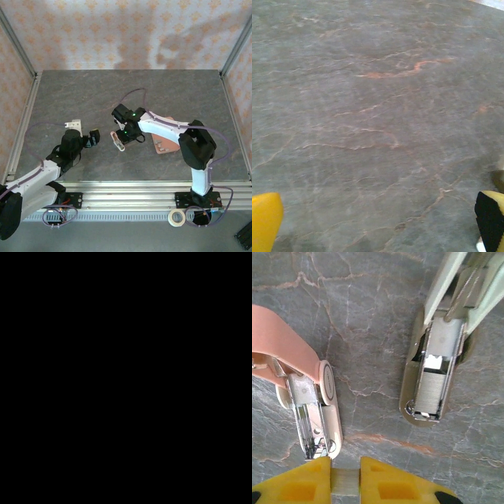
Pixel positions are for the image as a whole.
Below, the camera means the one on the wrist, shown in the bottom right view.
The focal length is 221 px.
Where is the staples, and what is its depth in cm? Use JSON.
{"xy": [345, 483], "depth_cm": 8.9}
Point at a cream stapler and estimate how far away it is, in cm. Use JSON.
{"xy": [435, 375], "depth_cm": 11.3}
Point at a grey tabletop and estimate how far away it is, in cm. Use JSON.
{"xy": [379, 291], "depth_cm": 12.4}
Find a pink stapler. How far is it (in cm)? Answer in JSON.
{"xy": [266, 337], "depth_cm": 7.3}
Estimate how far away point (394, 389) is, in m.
0.135
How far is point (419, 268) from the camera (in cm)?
11.8
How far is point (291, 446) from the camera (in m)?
0.154
